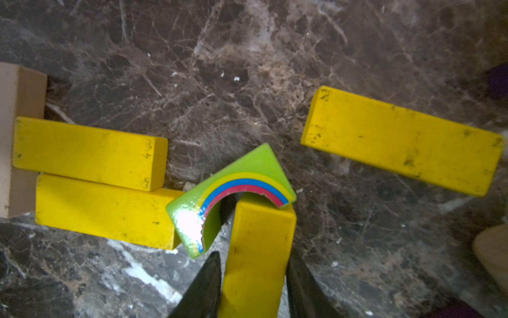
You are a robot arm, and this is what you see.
The fingertips would draw even with the lone bar at (401, 140) after a forward move of 0.02 meters.
In the wrist view, the vertical jog that puts the tool tip in line with the green arch is 0.05 meters up.
The lateral shift required before the jaws line up with the lone bar at (401, 140) is 0.07 meters right.
The distance from the fingertips to the yellow bar at (258, 233) is 0.02 meters.
As shown by the wrist cam, the gripper reaches the lone bar at (401, 140) in aim by moving up.
